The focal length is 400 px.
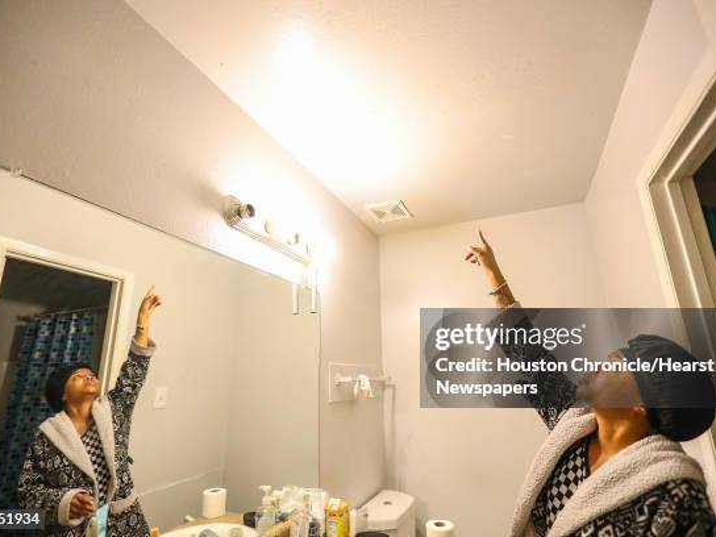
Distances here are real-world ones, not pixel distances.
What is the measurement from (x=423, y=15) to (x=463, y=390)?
5.83 ft

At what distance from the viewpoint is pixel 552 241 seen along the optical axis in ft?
7.18

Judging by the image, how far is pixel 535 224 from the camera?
224cm

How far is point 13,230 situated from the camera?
720mm

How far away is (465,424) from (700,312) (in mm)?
1273

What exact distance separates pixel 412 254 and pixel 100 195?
179 centimetres

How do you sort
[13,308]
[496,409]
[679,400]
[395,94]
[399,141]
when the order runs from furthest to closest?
[496,409], [399,141], [395,94], [679,400], [13,308]

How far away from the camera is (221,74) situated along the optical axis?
4.08 ft

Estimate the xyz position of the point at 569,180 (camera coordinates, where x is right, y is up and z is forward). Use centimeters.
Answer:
(102, 42, 195)

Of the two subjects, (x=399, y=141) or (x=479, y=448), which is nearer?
(x=399, y=141)

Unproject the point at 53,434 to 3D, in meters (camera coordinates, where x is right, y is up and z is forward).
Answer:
(-0.58, -0.31, 0.74)

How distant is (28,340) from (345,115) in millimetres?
1144

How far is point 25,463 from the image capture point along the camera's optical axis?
0.69 meters

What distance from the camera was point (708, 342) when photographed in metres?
1.08

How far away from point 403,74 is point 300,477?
1425mm

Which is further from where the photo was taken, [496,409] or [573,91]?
[496,409]

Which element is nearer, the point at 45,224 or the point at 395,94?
the point at 45,224

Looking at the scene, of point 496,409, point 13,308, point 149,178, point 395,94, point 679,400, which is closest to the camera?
point 13,308

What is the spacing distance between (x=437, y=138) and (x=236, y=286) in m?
0.96

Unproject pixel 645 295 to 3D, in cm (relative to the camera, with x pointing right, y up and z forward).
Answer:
(97, -9, 138)

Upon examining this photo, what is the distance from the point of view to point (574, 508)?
86 cm

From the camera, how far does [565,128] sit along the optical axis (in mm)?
1549

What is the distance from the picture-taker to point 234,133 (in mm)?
1357
